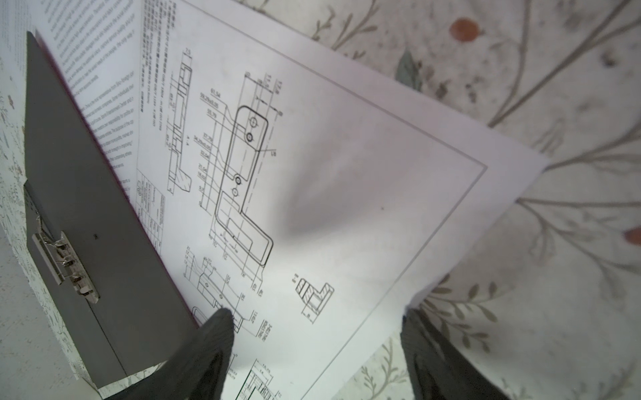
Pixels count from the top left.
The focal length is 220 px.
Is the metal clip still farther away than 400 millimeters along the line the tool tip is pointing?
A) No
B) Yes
A

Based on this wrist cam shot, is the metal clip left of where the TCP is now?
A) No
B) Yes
B

